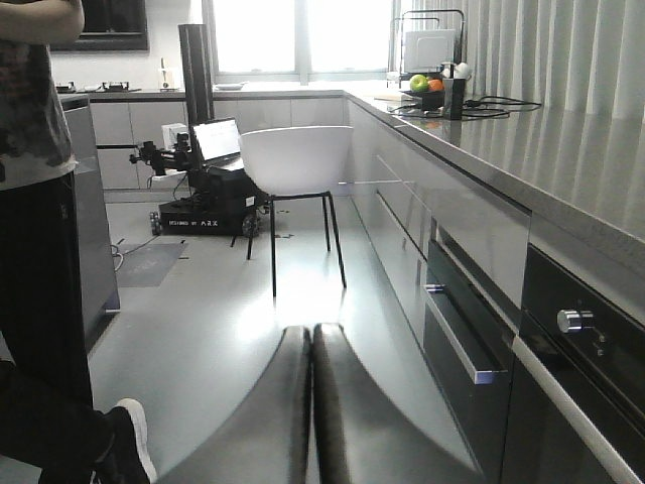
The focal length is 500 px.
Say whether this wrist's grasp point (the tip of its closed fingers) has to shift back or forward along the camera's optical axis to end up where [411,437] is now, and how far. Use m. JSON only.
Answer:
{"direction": "back", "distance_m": 0.047}

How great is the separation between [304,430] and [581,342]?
774 millimetres

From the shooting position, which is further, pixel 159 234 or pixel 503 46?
pixel 159 234

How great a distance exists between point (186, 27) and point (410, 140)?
2.030 meters

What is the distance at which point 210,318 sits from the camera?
217.0cm

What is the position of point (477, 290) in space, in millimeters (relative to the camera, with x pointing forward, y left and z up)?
(1154, -385, -163)

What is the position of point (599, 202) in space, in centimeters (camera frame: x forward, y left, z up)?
(72.6, -41.7, 2.6)

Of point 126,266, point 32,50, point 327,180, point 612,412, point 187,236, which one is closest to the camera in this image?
point 612,412

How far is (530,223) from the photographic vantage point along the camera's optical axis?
2.851 feet

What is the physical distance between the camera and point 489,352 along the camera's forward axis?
1.096m

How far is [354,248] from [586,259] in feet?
7.335

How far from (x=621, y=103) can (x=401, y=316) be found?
3.690 ft

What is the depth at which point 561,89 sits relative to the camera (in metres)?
2.027

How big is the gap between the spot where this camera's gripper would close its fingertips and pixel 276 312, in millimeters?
2129

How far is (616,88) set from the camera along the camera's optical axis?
1.637 metres

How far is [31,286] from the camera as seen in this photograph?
104.1 centimetres

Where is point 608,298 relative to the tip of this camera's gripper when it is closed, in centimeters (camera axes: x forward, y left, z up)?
(54.3, -39.3, -7.4)

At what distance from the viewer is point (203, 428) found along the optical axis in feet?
4.930

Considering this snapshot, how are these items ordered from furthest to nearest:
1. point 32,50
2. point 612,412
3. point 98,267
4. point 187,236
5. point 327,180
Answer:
1. point 187,236
2. point 327,180
3. point 98,267
4. point 32,50
5. point 612,412

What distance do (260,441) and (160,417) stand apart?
1.653 m

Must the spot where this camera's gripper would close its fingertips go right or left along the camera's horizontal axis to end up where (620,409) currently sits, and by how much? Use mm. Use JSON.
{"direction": "right", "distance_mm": 394}

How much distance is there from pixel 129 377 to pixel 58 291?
79.6 centimetres

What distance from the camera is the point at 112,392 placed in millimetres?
1674

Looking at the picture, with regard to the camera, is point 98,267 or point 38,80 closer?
point 38,80

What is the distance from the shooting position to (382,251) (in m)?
2.550

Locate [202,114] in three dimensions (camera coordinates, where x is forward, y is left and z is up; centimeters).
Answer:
(333.9, 72.3, 70.8)

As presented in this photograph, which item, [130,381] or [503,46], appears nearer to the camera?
[130,381]
